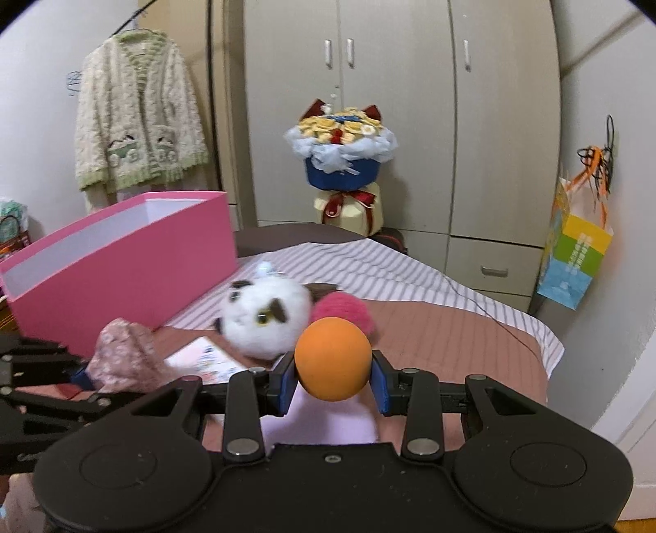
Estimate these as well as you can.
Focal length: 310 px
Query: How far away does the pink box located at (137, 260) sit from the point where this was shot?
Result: 25.2 cm.
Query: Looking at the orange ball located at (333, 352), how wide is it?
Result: 3.3 cm.
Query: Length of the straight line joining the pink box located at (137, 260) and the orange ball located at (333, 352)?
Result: 23.4 cm.
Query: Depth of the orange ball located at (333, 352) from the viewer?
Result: 12.4 cm.
